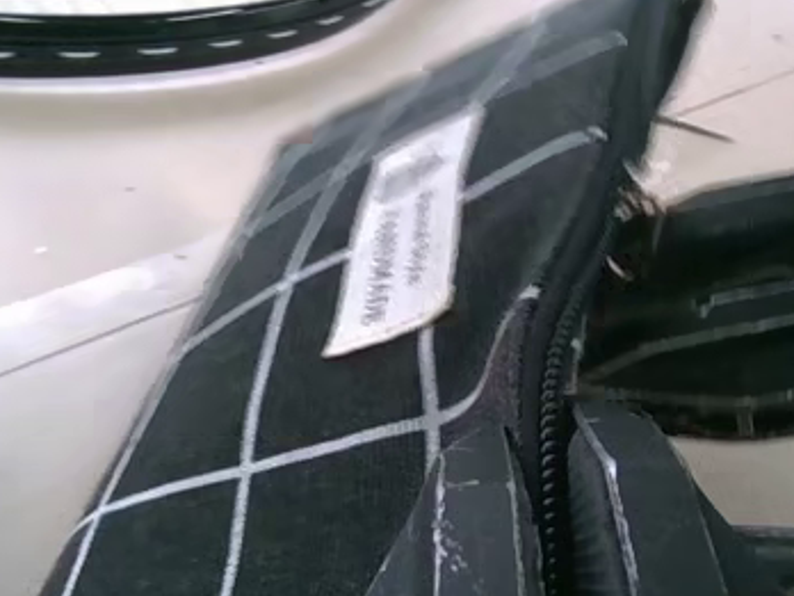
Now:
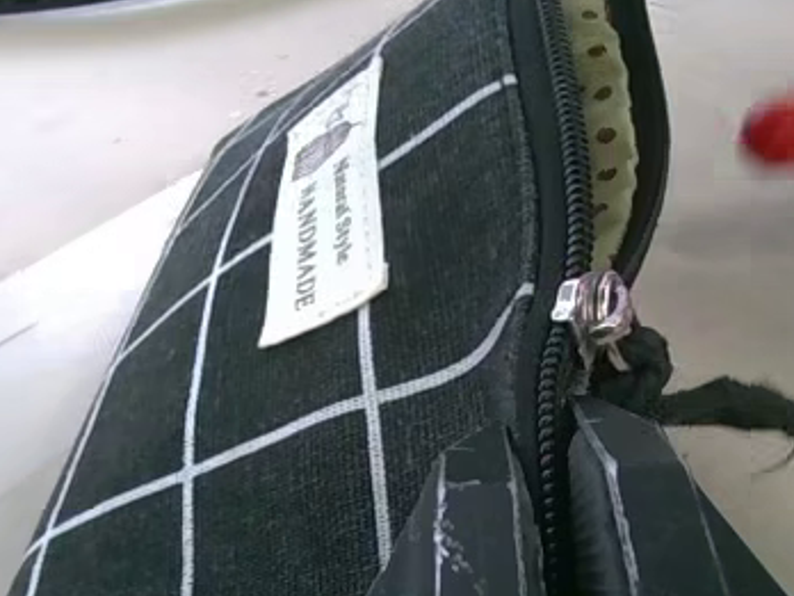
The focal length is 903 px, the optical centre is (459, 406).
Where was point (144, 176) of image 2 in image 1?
out of view
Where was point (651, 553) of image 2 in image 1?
on the gripper
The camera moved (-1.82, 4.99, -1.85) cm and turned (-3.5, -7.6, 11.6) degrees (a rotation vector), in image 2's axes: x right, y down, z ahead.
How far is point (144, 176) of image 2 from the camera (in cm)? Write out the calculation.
Match in image 1: out of view, so can't triangulate
Depth ≈ 24.4 cm
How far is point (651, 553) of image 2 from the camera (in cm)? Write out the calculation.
Match in image 1: it moves with the camera, so can't triangulate
Depth ≈ 6.8 cm
